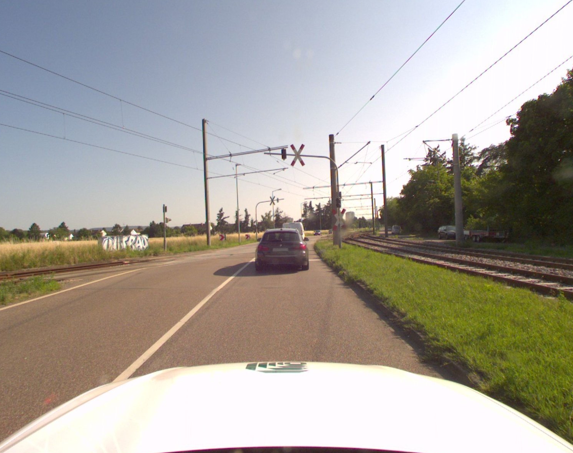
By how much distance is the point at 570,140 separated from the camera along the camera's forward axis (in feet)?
80.0

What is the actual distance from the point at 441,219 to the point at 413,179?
8412 millimetres

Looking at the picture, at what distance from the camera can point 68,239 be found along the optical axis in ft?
62.5

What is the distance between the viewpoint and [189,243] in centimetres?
3007

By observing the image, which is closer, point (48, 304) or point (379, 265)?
point (48, 304)

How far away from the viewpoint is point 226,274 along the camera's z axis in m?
11.9

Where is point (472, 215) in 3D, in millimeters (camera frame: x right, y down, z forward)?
(18707, -1089, 38440)

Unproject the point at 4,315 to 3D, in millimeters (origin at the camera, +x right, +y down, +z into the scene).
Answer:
(-5079, 1579, 6471)

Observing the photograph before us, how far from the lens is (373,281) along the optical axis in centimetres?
836

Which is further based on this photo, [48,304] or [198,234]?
[198,234]

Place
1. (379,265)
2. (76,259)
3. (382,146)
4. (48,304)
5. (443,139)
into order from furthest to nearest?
(382,146) → (443,139) → (76,259) → (379,265) → (48,304)

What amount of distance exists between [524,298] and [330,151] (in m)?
19.9

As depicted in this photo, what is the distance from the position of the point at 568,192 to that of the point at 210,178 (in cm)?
2482

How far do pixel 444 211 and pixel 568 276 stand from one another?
46341mm

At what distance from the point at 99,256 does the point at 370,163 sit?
1736 cm

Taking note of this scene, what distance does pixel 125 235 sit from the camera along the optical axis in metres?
24.2

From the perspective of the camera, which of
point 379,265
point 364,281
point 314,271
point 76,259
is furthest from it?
point 76,259

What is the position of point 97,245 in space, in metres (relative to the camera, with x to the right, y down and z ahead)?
(-10.49, 1.05, 20.11)

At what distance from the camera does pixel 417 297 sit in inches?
251

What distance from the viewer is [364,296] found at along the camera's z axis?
7.90 metres

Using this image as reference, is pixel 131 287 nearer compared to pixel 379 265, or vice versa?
pixel 131 287

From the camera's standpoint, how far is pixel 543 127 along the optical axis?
85.6 ft

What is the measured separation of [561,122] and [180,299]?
28.7 m
